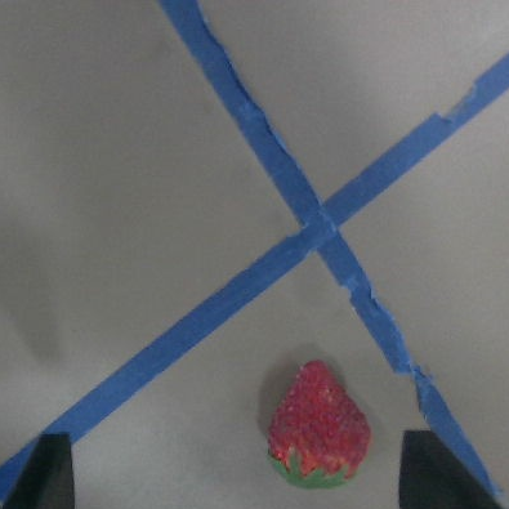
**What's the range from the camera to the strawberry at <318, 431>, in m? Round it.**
0.18 m

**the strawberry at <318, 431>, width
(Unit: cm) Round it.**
3 cm

